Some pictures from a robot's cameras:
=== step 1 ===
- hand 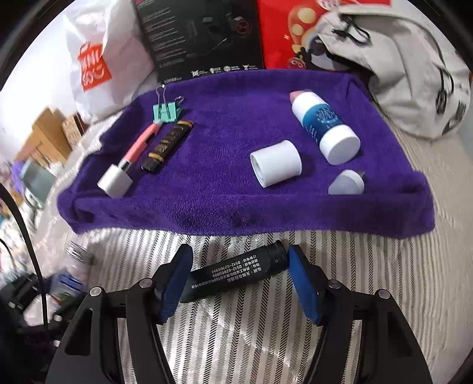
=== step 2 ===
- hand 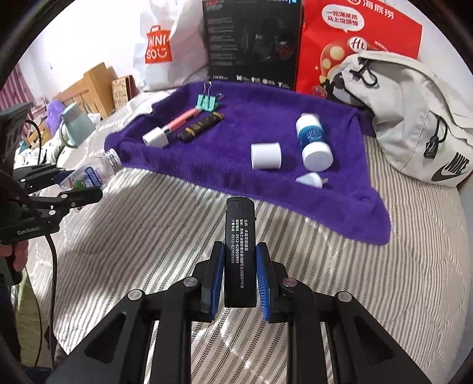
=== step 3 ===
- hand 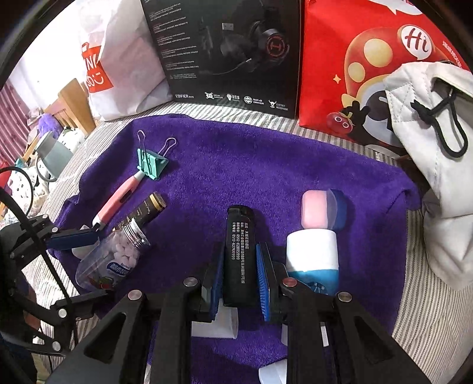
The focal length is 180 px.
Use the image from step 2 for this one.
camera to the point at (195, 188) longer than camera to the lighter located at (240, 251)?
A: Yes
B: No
A

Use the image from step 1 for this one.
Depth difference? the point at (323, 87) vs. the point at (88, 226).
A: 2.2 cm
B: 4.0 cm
B

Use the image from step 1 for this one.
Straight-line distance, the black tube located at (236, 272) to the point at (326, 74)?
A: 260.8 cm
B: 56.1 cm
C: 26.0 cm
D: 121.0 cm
C

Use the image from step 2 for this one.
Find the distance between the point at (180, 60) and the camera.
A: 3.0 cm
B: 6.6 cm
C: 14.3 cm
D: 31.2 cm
D

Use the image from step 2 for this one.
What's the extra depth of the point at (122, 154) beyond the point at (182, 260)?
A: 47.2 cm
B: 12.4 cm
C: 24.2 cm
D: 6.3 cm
D

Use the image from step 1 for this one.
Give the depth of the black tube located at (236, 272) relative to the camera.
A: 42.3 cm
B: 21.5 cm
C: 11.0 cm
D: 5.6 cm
C

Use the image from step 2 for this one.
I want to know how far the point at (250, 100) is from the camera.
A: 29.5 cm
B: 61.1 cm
A

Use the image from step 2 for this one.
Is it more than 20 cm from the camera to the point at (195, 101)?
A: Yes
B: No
A

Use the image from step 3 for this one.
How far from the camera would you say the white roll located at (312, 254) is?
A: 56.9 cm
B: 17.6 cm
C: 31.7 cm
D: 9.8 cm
D

